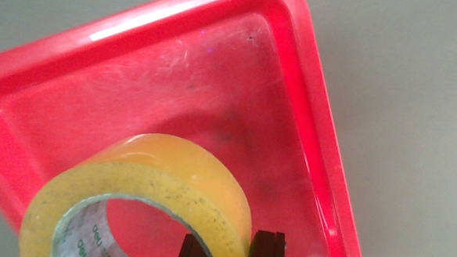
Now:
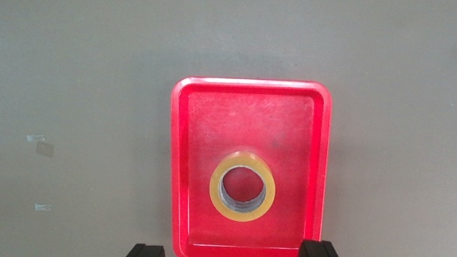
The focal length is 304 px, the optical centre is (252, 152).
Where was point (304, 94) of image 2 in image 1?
[241, 10]
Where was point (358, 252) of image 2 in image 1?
[427, 252]
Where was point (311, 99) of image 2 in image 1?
[259, 16]
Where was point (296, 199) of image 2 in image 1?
[300, 214]
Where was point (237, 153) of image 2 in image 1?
hidden
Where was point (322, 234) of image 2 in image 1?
[361, 250]
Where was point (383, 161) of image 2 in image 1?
[439, 90]
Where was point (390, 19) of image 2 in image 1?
out of view
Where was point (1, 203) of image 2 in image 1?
out of view
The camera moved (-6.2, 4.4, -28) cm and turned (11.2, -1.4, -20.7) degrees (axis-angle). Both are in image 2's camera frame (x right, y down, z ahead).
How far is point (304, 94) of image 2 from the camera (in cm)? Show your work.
Same point in image 1: (241, 10)
Lens distortion: small
Corrected for the turn = (241, 10) rotated by (-11.2, 1.4, 20.7) degrees = (286, 82)
Shift in x = 286 - 304 = -18 px
Pixels from centre = 286 - 252 = 34 px
Depth = (focal length * move right - pixels from centre * move ahead) / shift = (304 * (-6.2) - 34 * (-28)) / (-18) = (-1884.8 - (-952)) / (-18) = -932.8 / (-18) = 51.8 cm
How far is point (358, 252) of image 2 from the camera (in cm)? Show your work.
Same point in image 1: (427, 252)
Lens distortion: small
Corrected for the turn = (427, 252) rotated by (-11.2, 1.4, 20.7) degrees = (393, 391)
Shift in y = 391 - 252 = 139 px
Pixels from centre = 391 - 152 = 239 px
Depth = (focal length * move down - pixels from centre * move ahead) / shift = (304 * 4.4 - 239 * (-28)) / 139 = (1337.6 - (-6692)) / 139 = 8029.6 / 139 = 57.8 cm
